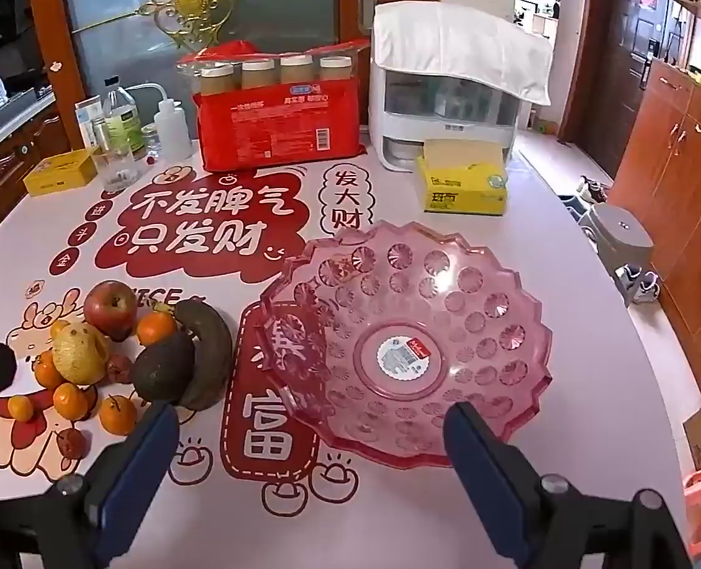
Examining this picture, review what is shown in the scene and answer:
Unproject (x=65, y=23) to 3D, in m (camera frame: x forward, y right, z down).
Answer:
(0.500, -0.596, -0.590)

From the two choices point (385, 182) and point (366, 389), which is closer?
point (366, 389)

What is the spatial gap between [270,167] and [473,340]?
46.2 centimetres

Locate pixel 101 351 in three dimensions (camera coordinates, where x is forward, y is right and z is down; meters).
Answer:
(0.324, -0.253, 0.067)

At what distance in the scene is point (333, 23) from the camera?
0.624 meters

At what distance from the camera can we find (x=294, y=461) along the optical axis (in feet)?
0.988

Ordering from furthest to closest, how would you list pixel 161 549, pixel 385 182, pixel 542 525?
pixel 385 182, pixel 161 549, pixel 542 525

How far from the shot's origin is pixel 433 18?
461 mm

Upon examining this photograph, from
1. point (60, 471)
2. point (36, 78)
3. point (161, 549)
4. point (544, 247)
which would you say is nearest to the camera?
point (161, 549)

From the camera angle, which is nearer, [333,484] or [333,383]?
[333,484]

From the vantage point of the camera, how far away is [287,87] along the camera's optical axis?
1.814 feet

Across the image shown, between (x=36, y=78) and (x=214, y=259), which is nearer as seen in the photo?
(x=214, y=259)

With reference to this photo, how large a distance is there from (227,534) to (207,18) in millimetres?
831

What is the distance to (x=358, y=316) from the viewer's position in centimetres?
40.6

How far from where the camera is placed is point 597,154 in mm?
2466

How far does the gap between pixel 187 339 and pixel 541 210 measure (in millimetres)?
579

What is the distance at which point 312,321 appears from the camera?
37.3 centimetres

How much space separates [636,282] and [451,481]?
5.072 feet

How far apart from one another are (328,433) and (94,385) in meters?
0.274

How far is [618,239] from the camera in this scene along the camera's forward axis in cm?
110.0

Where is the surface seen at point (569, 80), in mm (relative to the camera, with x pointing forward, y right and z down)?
(2426, 1852, -1680)

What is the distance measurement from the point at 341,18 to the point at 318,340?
616mm

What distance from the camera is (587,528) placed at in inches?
2.39
